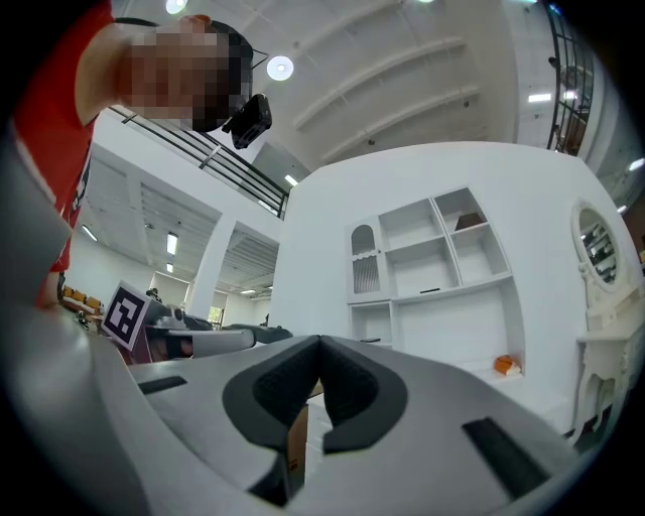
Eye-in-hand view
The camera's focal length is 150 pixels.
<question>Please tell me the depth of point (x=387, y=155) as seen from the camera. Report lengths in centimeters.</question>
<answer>160.6 cm.</answer>
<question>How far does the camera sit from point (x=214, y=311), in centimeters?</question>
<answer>500.1 cm.</answer>
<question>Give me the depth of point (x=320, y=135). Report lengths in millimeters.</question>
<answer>3179 mm.</answer>
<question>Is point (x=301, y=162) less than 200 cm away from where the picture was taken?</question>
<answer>No.</answer>
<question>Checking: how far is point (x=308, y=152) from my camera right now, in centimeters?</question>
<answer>339.7 cm.</answer>
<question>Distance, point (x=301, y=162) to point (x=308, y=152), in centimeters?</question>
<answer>54.3 cm.</answer>
